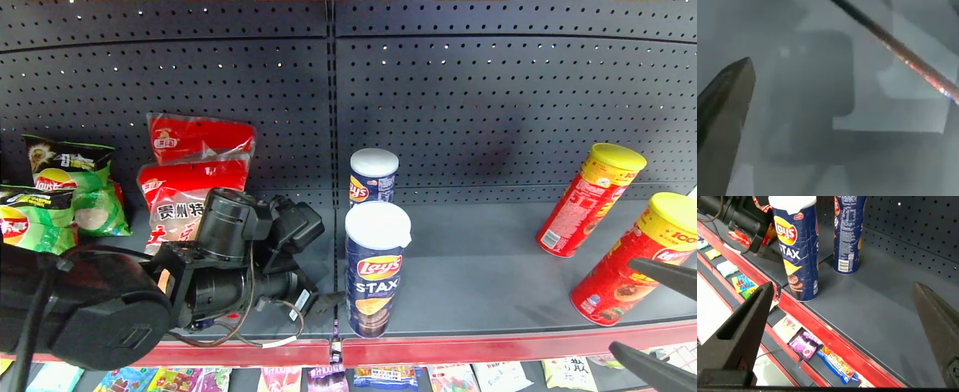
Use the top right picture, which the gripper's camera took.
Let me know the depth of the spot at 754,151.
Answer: 7.6in
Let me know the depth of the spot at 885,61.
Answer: 7.4in
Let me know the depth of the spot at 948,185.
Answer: 6.8in
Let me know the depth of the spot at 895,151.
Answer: 7.1in
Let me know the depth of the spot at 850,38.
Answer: 7.6in
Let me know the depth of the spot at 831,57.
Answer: 7.6in
